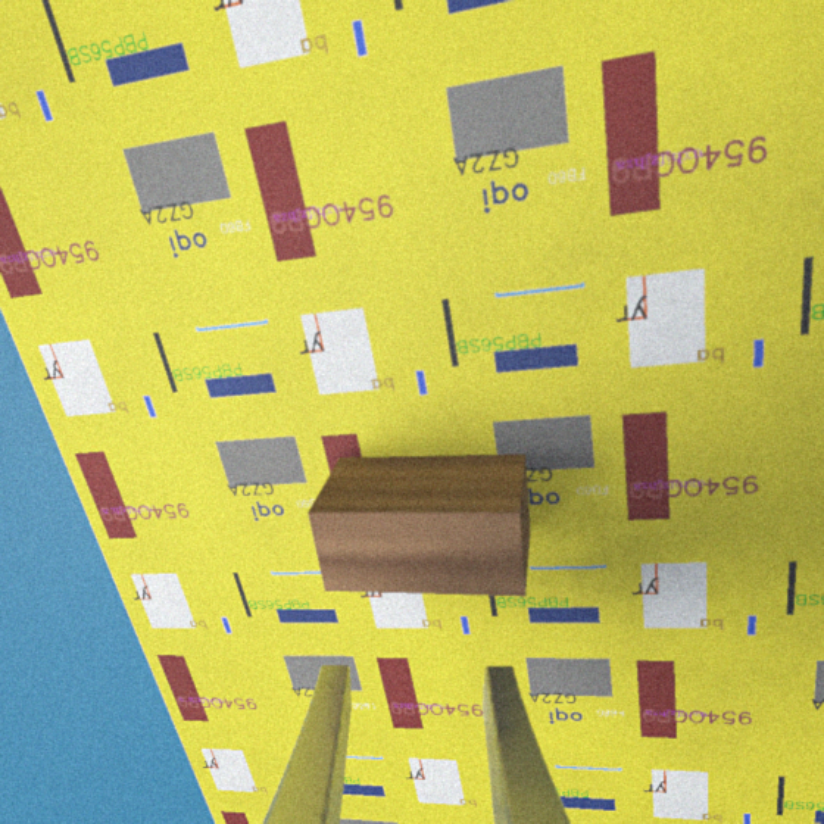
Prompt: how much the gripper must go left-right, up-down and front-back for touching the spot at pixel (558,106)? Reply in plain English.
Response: It's 0.8 in right, 3.8 in up and 0.7 in forward.

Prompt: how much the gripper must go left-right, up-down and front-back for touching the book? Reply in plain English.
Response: It's 0.2 in right, 2.5 in up and 0.8 in forward.

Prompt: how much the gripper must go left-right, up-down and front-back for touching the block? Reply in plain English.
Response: It's 0.0 in right, 1.2 in up and 0.1 in forward.

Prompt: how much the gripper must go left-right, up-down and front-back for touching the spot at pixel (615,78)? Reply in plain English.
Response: It's 1.1 in right, 3.9 in up and 0.6 in forward.

